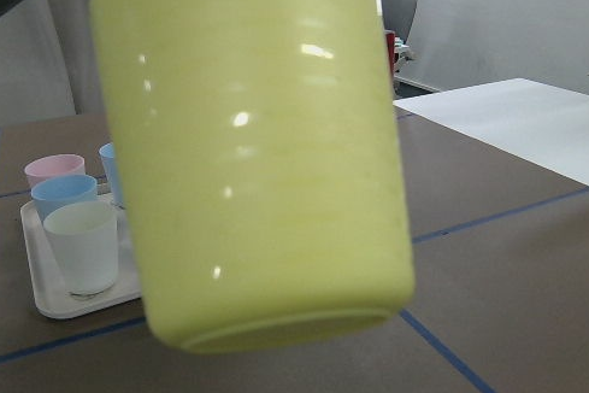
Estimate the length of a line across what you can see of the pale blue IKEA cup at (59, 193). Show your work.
Real span ≈ 7.8 cm
Edge pixels: (35, 204), (96, 179)
Span in the image = √((96 − 35)² + (204 − 179)²) = 66 px
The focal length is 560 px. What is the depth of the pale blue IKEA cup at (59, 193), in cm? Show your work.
Distance = focal length × real span ÷ span in the image = 560 × 7.8 ÷ 66 = 66.2 cm
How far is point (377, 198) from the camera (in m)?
0.128
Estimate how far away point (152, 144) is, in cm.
12.8
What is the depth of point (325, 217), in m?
0.120
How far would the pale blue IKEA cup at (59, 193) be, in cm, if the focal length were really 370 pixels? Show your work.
Distance = focal length × real span ÷ span in the image = 370 × 7.8 ÷ 66 = 43.7 cm
